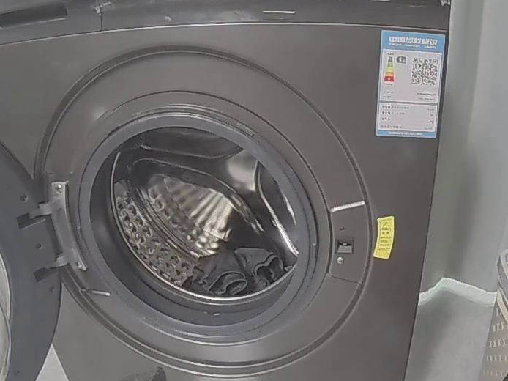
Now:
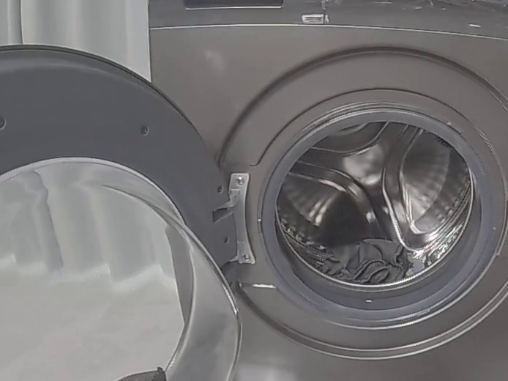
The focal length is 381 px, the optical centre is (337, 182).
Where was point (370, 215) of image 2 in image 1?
[256, 224]
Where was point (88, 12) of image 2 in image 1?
hidden
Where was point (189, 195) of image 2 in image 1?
out of view
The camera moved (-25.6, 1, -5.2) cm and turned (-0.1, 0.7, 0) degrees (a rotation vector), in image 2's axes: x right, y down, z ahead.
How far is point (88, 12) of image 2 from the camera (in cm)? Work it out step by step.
In image 1: hidden, so can't triangulate
Depth ≈ 87.7 cm
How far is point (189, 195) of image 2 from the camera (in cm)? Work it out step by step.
In image 1: out of view, so can't triangulate
Depth ≈ 39.8 cm
